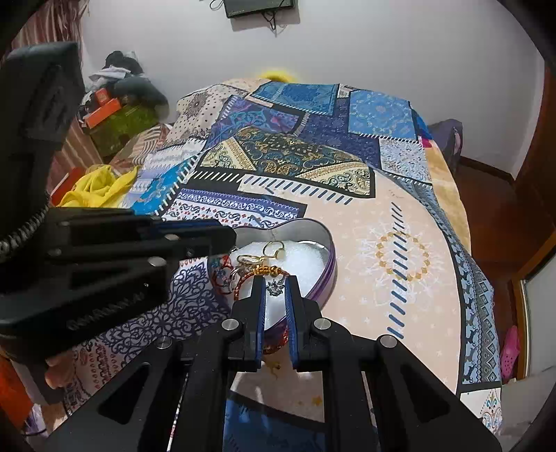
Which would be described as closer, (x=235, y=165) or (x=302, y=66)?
(x=235, y=165)

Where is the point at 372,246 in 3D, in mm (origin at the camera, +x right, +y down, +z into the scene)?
(91, 15, 176)

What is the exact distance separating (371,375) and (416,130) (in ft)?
1.996

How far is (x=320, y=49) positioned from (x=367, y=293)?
1.330 meters

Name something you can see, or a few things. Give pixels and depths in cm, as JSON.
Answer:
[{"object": "heart-shaped metal tin", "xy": [329, 268], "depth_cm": 14.0}, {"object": "small silver charm", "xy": [276, 289], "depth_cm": 14.9}, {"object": "yellow cloth", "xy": [99, 188], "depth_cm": 51.9}]

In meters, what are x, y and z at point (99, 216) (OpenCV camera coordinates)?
(-0.105, -0.008, 0.101)

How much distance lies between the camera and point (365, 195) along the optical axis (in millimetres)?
229

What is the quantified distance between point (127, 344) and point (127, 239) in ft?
0.370

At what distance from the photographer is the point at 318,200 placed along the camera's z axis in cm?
23.1

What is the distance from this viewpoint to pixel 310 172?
0.251 meters

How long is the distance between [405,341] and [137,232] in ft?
0.626

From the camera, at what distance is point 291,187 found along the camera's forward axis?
0.792ft

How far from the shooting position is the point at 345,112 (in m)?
0.521

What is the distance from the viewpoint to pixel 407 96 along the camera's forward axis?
0.932m

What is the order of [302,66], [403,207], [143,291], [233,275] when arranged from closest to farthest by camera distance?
[143,291] < [233,275] < [403,207] < [302,66]

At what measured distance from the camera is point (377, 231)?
0.610 ft

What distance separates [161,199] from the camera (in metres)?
0.268
